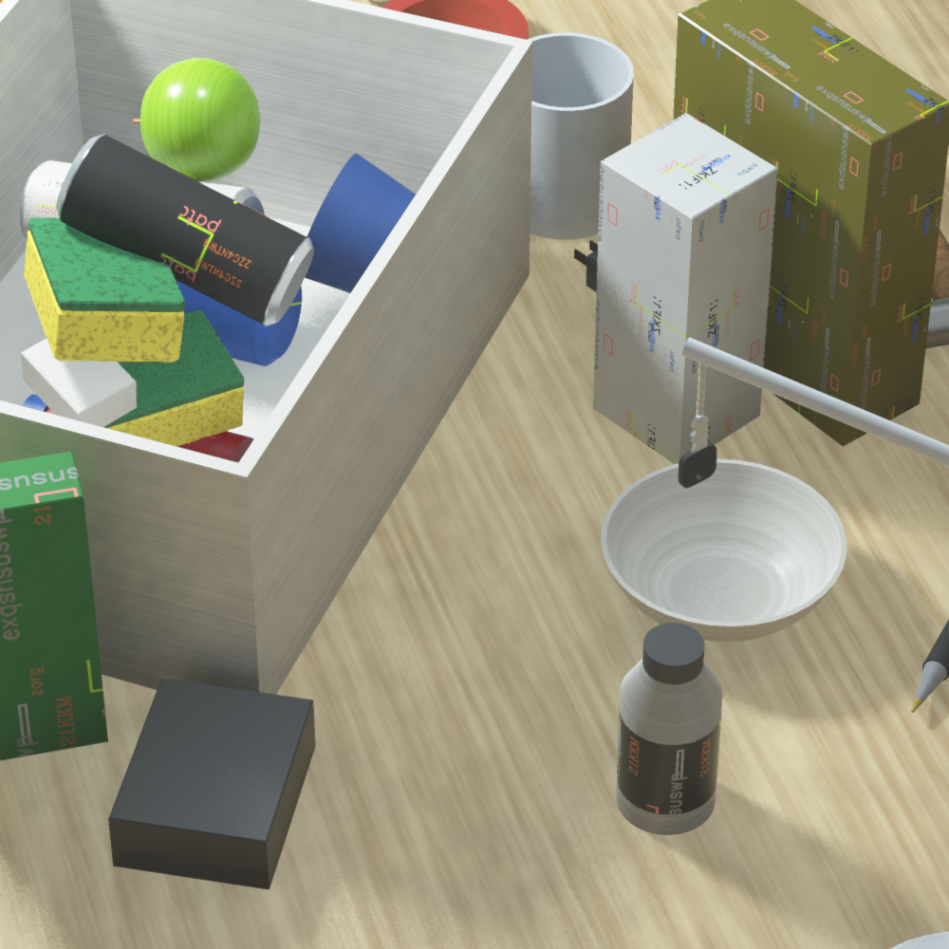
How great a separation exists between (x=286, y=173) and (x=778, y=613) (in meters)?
0.446

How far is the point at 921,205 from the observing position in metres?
1.889

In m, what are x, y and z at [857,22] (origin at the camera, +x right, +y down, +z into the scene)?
(0.253, -0.299, 2.288)

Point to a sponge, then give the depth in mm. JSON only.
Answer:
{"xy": [101, 298], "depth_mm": 1813}

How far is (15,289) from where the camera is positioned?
207.3cm

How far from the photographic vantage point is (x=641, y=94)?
2227mm

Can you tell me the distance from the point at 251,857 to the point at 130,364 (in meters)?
0.318

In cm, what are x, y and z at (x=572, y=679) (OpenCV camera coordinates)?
(5.2, 10.9, 183.1)

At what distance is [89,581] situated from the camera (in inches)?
67.70

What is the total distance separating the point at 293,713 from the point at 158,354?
212 mm

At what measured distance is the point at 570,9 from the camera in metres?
2.300

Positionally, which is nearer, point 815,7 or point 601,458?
point 601,458

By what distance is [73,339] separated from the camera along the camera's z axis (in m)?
1.816

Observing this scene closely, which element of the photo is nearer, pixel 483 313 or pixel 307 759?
pixel 307 759

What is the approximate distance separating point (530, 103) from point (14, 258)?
33.2 cm

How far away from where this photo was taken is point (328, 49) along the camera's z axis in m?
2.024

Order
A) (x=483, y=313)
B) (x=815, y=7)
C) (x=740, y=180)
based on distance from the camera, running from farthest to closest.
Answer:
(x=815, y=7), (x=483, y=313), (x=740, y=180)

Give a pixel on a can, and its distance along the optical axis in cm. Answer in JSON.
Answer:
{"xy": [185, 229], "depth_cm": 185.0}

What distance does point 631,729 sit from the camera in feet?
5.617
